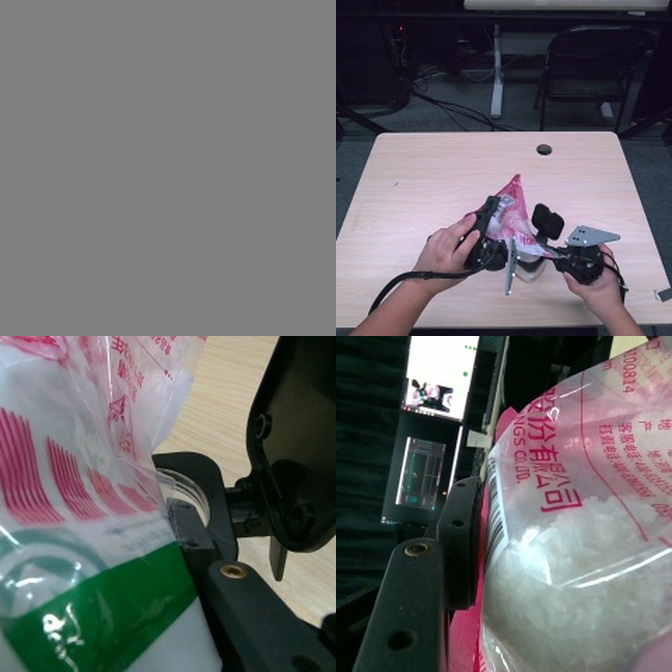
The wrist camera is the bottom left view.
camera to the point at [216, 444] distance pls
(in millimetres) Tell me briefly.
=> Approximately 283 mm.
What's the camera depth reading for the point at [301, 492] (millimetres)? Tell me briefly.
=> 101 mm from the camera.
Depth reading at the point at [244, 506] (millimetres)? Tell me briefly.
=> About 131 mm.
